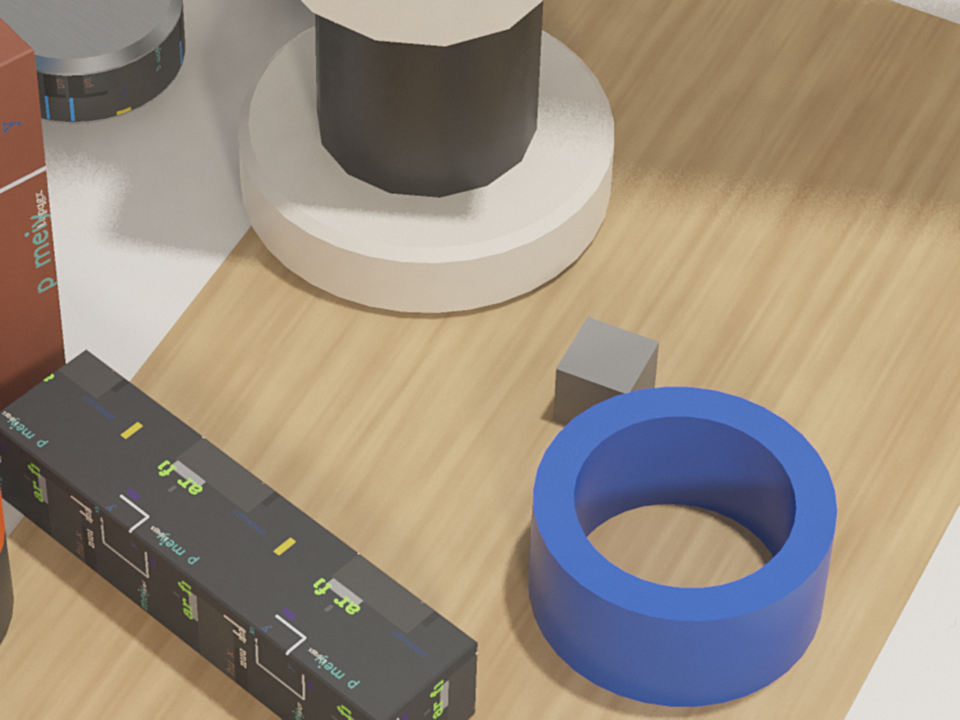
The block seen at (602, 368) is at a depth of 121.6 cm.
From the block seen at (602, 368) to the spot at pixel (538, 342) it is 5.2 cm.
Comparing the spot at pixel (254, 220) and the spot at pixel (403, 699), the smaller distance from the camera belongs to the spot at pixel (403, 699).
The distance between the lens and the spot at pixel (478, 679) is 115.7 cm.
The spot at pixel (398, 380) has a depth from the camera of 124.8 cm.
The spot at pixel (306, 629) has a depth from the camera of 111.8 cm.
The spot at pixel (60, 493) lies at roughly 116.8 cm from the camera.
